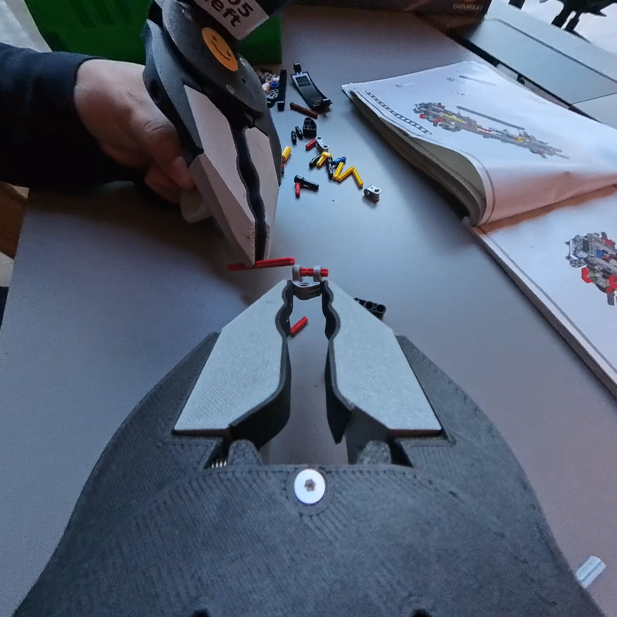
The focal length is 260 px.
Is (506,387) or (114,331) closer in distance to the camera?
(506,387)

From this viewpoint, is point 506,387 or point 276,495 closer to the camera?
point 276,495

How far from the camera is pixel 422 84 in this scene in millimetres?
331

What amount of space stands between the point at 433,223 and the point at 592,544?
0.215 meters

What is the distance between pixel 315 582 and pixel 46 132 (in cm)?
32.1

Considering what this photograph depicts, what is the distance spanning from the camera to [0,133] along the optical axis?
208 mm

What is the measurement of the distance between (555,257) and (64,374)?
14.21 inches

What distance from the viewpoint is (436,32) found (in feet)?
1.358

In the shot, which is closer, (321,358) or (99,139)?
(321,358)

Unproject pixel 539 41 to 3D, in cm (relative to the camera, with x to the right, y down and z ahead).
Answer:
(35.1, -40.6, 39.4)

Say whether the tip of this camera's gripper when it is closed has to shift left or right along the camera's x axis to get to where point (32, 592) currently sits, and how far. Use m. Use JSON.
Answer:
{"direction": "left", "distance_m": 0.043}

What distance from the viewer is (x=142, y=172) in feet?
0.731

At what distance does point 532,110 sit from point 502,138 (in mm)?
89

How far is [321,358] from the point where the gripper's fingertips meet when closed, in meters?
0.051

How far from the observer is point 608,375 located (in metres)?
0.157

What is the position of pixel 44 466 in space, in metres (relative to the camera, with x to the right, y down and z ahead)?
(-0.148, 0.088, 0.145)

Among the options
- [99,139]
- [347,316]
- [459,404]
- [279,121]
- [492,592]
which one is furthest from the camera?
[279,121]

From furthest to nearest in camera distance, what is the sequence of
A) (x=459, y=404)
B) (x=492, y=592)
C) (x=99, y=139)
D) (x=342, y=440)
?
(x=99, y=139) → (x=342, y=440) → (x=459, y=404) → (x=492, y=592)

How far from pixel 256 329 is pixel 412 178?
23.8 centimetres

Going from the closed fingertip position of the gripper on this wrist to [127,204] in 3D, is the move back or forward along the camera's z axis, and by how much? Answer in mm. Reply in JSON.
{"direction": "forward", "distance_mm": 90}

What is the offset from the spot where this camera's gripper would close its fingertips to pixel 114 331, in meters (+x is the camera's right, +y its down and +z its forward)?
(-0.136, 0.030, 0.030)

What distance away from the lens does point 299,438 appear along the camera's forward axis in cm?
15.0

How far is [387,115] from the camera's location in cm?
27.3

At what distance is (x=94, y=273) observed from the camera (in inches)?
8.11

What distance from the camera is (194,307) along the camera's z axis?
191mm

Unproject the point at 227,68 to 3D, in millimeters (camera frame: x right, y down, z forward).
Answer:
(-52, -156, 168)

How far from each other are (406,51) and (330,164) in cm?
29.8
